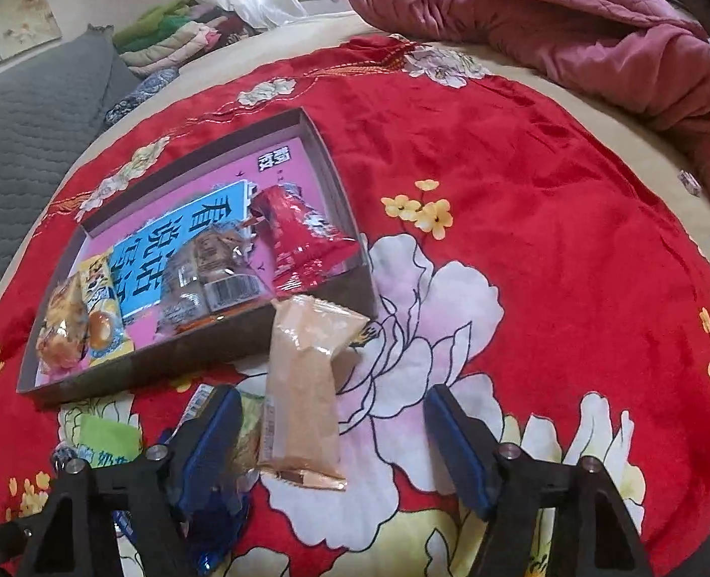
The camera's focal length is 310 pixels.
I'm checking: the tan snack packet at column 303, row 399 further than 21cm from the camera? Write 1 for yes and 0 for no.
0
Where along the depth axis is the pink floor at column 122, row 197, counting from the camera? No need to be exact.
about 26cm
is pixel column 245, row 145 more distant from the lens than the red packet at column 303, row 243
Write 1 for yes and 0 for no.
1
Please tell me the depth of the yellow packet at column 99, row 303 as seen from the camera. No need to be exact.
about 16cm
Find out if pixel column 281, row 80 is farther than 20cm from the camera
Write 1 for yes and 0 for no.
1
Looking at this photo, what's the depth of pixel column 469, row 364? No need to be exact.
about 12cm
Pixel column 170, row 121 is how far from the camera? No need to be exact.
about 44cm
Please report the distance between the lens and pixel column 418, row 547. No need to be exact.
about 8cm
